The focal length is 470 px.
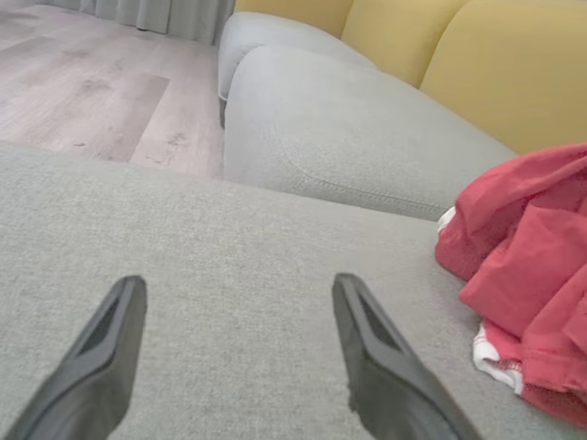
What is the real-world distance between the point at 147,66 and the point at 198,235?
90.67 inches

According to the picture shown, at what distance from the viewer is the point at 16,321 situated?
0.193 m

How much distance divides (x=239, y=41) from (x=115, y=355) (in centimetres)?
183.7

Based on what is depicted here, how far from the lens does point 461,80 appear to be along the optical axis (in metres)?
1.414

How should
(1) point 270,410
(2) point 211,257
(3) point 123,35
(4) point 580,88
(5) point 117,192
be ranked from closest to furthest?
(1) point 270,410 < (2) point 211,257 < (5) point 117,192 < (4) point 580,88 < (3) point 123,35

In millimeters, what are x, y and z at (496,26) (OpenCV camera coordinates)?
(526, -503, 1326)

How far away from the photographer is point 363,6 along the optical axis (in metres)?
2.440

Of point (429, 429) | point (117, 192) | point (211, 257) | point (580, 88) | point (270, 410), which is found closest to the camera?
point (429, 429)

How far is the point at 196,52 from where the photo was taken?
119.85 inches

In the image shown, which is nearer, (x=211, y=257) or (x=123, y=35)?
(x=211, y=257)

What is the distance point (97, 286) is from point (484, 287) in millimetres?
214

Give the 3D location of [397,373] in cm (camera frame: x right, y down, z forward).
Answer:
(1.7, 2.5, 7.7)

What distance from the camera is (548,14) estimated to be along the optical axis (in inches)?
45.89

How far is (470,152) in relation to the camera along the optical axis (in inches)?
32.23

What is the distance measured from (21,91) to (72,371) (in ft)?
5.884

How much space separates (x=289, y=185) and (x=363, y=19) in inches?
79.06

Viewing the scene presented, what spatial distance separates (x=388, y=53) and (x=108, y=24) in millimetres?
2084

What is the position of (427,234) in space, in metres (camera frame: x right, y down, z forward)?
(0.114, 0.013, 0.422)

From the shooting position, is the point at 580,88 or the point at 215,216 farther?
the point at 580,88

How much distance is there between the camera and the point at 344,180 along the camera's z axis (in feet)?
2.049

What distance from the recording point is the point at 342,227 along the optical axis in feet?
1.249

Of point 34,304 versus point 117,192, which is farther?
point 117,192

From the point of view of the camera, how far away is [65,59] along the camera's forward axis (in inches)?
81.46
